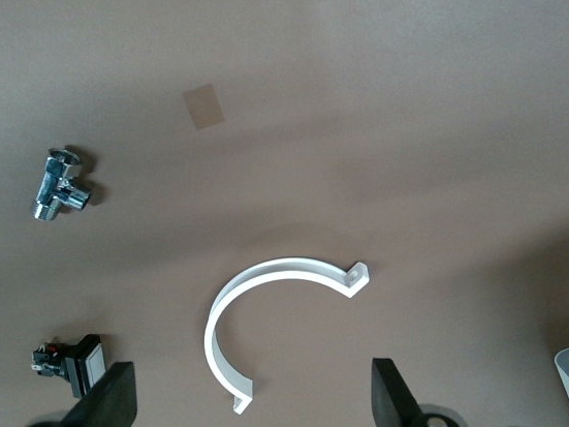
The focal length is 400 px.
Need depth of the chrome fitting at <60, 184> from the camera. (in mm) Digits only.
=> 310
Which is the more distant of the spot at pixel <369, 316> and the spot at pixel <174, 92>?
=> spot at pixel <369, 316>
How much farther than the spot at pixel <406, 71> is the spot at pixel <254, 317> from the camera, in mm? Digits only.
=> 79
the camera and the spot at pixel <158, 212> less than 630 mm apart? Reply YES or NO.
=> YES
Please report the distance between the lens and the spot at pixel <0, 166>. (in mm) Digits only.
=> 318
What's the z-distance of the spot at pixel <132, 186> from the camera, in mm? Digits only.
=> 329
